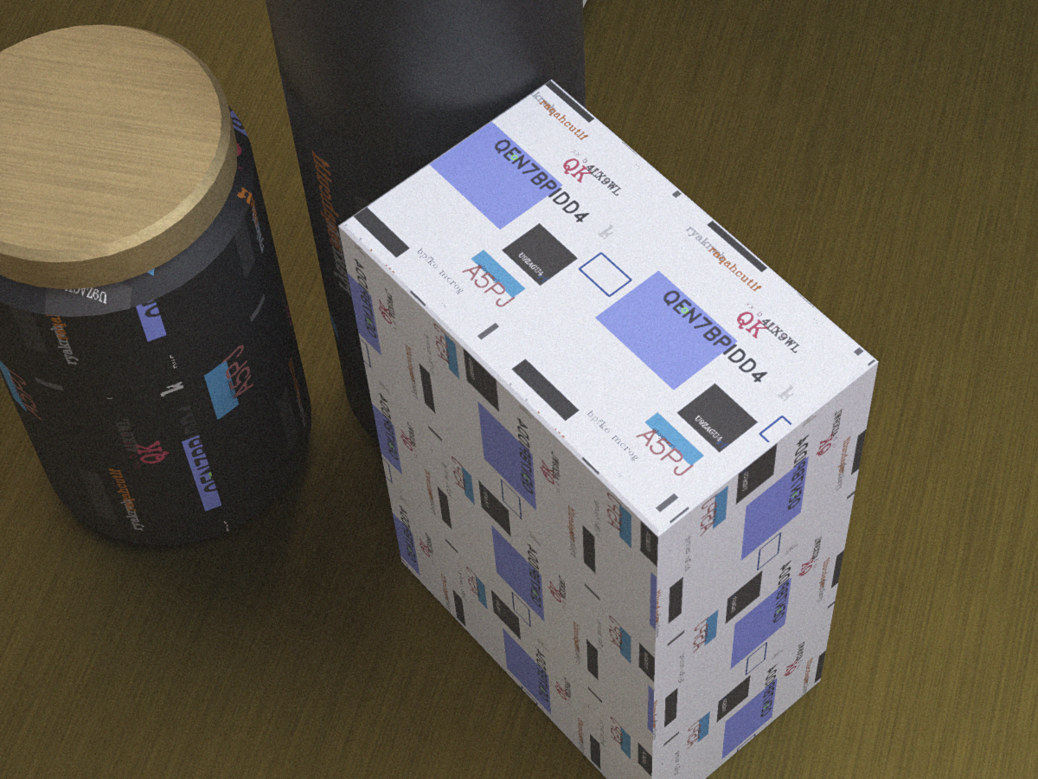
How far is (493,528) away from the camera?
1.724ft

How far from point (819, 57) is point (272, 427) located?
0.778 feet

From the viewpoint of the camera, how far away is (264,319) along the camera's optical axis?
0.568 m

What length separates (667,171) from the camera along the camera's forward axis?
0.691m

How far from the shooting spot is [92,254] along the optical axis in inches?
19.93

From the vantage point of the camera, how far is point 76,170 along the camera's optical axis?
51.8 cm

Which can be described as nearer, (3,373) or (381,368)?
(381,368)

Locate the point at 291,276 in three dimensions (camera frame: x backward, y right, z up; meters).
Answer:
(-0.675, -0.072, 0.036)

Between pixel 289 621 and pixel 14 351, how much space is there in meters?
0.118

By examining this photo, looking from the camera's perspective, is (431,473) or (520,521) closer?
(520,521)

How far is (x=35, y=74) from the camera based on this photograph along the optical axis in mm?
535

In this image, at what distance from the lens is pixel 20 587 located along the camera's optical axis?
0.620 metres

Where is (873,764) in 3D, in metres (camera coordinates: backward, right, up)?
(-0.580, 0.096, -0.101)

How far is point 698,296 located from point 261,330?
0.148 metres

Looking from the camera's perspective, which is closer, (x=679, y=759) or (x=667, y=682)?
(x=667, y=682)

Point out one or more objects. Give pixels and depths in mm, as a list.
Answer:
- box (608, 436): 448 mm

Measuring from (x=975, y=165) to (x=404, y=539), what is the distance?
229 mm

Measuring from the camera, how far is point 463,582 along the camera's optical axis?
578 millimetres
